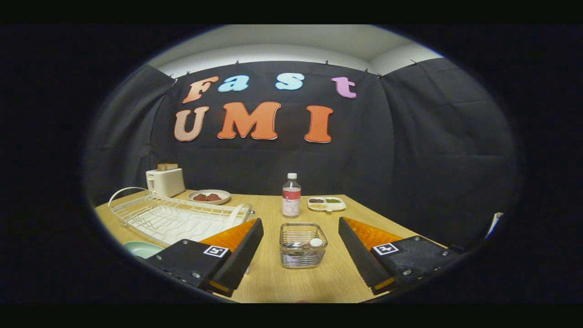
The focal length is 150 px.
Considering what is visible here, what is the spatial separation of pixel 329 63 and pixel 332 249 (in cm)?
127.8

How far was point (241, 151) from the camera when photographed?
0.768 m

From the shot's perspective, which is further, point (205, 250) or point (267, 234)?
point (267, 234)

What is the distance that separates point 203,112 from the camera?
74.1 centimetres

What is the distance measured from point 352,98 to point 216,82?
92.5 cm

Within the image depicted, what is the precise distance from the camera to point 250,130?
2.520ft

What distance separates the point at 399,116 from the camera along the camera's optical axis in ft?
2.367

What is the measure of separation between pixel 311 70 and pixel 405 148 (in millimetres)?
823

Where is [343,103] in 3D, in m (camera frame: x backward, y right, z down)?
(-0.801, 0.294, -0.472)

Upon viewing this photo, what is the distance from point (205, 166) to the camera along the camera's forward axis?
0.755 meters

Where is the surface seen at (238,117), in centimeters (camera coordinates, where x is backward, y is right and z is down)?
(-75.9, -32.4, -34.5)

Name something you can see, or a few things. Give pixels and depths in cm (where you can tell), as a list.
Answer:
- toaster [165,181]
- white dish rack [175,218]: 33.2 cm
- pale green plate [142,248]
- clear bottle [291,195]
- small wire basket [303,244]

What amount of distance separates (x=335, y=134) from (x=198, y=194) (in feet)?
2.663

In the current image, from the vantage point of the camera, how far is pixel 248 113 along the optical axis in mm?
763

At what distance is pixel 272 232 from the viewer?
0.381 m

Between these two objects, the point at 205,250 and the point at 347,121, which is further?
the point at 347,121

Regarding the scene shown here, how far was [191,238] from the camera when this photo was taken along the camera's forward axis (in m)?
0.266

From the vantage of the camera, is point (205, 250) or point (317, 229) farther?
point (317, 229)
